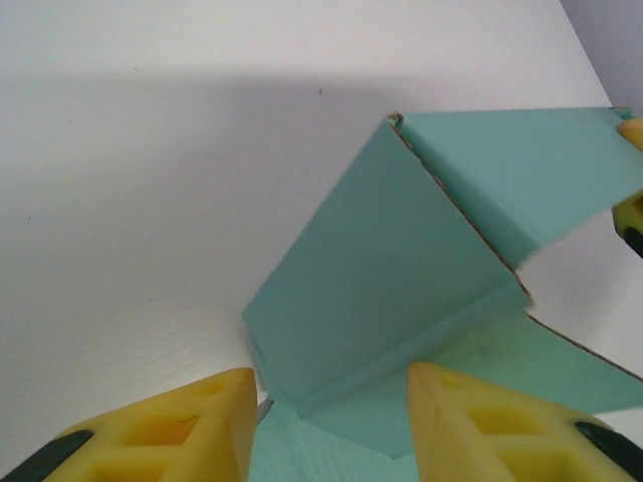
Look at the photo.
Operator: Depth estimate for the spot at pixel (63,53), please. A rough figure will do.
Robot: ~16 centimetres.
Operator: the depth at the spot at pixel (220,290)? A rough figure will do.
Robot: ~17 centimetres.
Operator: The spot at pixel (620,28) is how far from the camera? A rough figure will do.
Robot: ~58 centimetres.
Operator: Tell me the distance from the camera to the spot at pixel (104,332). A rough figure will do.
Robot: ~14 centimetres.
